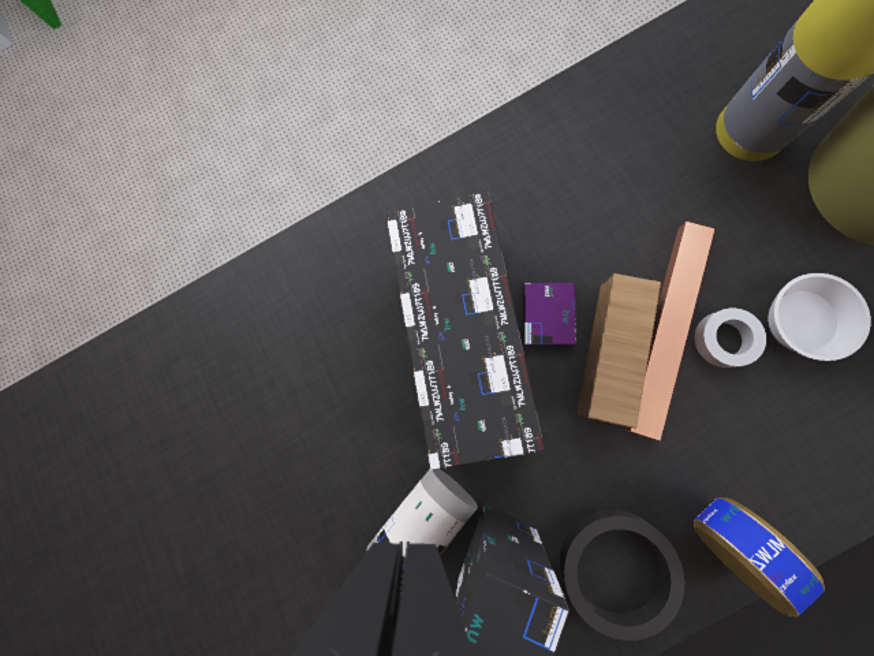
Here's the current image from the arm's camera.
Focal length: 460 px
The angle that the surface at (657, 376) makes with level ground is 0°.
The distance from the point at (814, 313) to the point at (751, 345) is 73 mm.
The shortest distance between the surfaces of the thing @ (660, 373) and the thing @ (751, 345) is 13 mm.
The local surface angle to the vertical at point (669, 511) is 90°.
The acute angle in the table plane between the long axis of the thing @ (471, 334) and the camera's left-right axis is 80°.
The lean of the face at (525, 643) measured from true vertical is 90°.
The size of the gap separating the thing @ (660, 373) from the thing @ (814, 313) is 62 mm.
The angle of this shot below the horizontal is 79°.
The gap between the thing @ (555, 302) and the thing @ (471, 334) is 12 mm.
